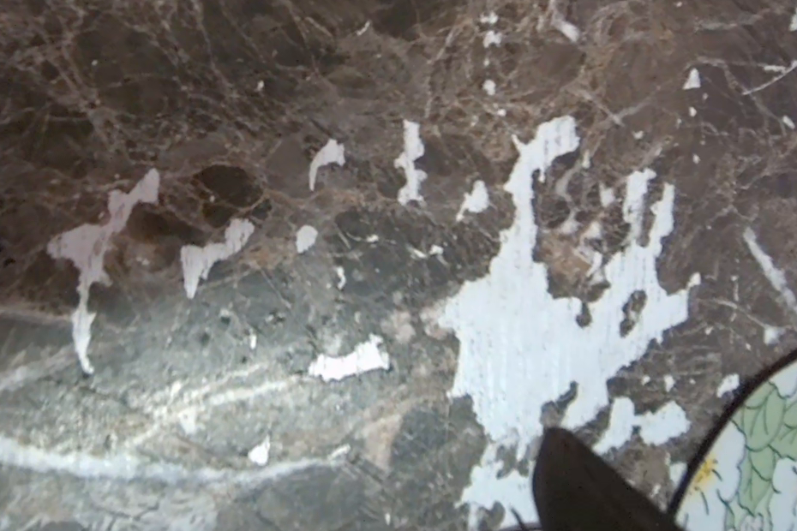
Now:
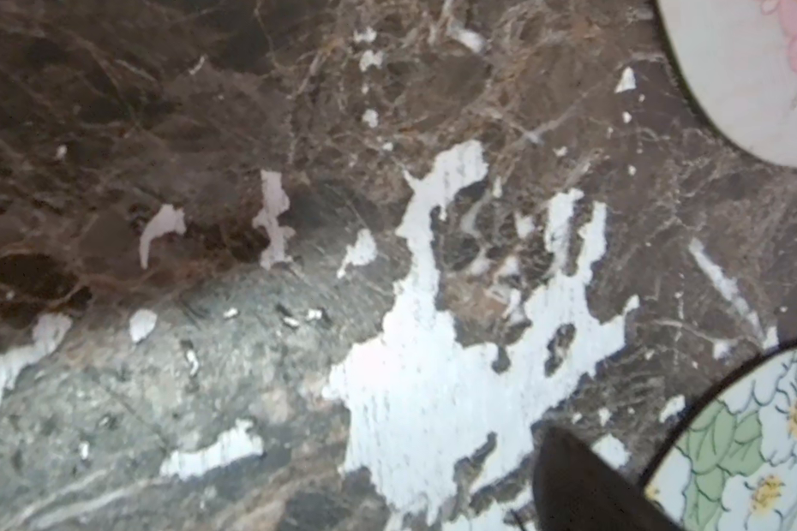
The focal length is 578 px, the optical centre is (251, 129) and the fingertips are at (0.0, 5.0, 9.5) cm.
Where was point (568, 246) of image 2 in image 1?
[642, 219]
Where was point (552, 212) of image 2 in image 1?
[630, 187]
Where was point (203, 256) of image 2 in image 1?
[356, 186]
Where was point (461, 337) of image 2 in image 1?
[552, 289]
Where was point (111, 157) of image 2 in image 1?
[295, 94]
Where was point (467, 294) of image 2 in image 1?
[558, 250]
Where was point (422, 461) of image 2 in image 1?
[516, 398]
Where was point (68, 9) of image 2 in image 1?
out of view
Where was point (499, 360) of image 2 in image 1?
[582, 315]
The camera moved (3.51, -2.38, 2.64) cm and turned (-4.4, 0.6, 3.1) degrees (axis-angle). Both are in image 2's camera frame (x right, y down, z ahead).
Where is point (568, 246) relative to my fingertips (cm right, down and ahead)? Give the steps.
Match in image 1: (642, 219)
Lens distortion: small
Without the rotation = (642, 219) rotated by (4.4, -0.6, -3.1) degrees = (633, 153)
Parallax in y = 153 - 246 = -93 px
Pixels from centre = 153 - 129 = 24 px
Depth = (focal length * move down - pixels from centre * move ahead) / parallax = (578 * (-2.38) - 24 * 2.64) / (-93) = (-1375.64 - 63.36) / (-93) = -1439 / (-93) = 15.5 cm
Right of the camera ~ 8.5 cm
Down from the camera ~ 2.9 cm
From the fingertips = (right, down, depth) - fingertips = (8.5, 2.9, 15.5) - (0.0, 5.0, 9.5) = (8.5, -2.1, 6.0) cm
Between the fingers? no
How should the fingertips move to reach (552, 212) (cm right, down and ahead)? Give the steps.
Match in image 1: (630, 187)
Lens distortion: small
Without the rotation = (630, 187) rotated by (4.4, -0.6, -3.1) degrees = (622, 122)
Parallax in y = 122 - 212 = -90 px
Pixels from centre = 122 - 129 = -7 px
Depth = (focal length * move down - pixels from centre * move ahead) / parallax = (578 * (-2.38) - (-7) * 2.64) / (-90) = (-1375.64 - (-18.48)) / (-90) = -1357.16 / (-90) = 15.1 cm
Right of the camera ~ 7.9 cm
Down from the camera ~ 2.0 cm
From the fingertips = (right, down, depth) - fingertips = (7.9, 2.0, 15.1) - (0.0, 5.0, 9.5) = (7.9, -3.0, 5.6) cm
Between the fingers? no
